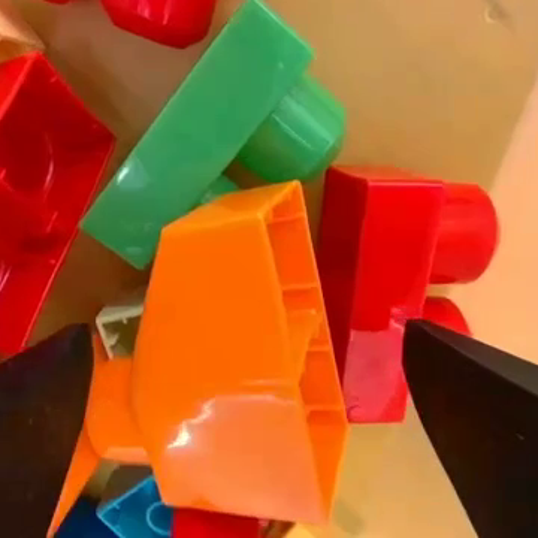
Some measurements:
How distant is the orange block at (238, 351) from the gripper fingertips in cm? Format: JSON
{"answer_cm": 2.1}

